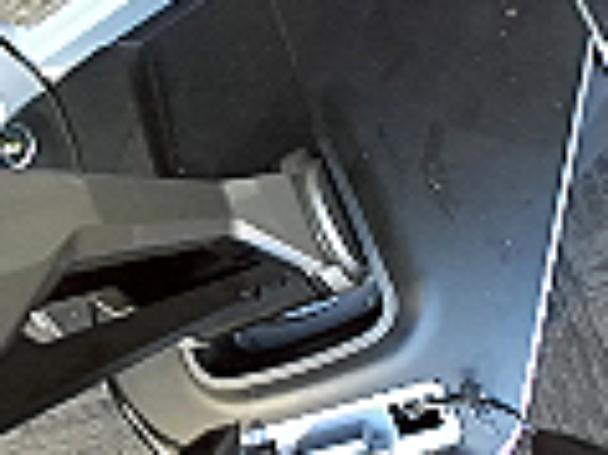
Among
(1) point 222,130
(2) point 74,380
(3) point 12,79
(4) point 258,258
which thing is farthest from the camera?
(3) point 12,79

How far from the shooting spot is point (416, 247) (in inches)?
15.45

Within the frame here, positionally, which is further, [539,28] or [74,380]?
[539,28]

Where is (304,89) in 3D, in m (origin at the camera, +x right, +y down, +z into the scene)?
(0.000, -0.135, 0.439)

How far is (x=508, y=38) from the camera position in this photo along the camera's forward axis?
0.375 m

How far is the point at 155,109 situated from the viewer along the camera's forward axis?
1.746 ft

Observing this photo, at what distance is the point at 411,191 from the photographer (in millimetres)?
396

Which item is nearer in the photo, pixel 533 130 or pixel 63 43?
pixel 533 130

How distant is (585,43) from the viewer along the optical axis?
1.163 ft

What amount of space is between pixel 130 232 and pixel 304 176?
0.601 feet

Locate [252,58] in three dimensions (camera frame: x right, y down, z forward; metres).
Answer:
(-0.057, -0.188, 0.500)

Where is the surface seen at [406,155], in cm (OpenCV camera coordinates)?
(9.2, -6.4, 39.9)

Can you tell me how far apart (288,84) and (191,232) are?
0.977 ft

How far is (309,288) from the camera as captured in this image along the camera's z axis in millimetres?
352

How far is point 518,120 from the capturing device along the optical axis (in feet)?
1.210

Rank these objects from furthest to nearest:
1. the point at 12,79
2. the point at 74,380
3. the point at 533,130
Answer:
the point at 12,79 → the point at 533,130 → the point at 74,380

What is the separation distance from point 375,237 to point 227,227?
18.2cm

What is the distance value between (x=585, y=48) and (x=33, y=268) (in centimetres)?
40.8

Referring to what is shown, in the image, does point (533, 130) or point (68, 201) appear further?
point (533, 130)

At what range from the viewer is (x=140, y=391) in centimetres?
48.9

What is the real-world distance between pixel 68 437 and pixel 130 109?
0.763 metres

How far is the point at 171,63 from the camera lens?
548mm

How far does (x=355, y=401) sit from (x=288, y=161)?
0.224 metres
